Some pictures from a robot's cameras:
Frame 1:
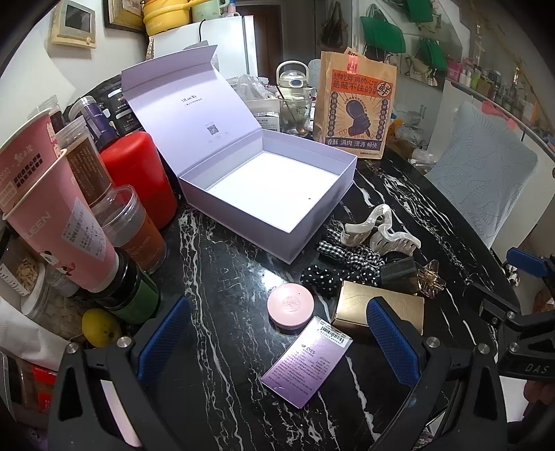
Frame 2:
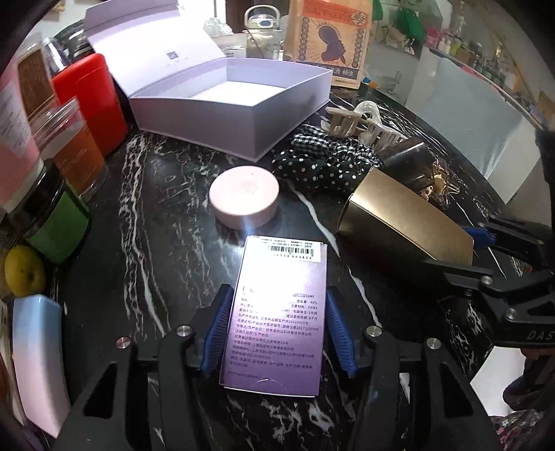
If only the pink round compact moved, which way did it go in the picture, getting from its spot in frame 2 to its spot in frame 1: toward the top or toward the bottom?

toward the bottom

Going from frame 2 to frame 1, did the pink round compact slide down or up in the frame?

down

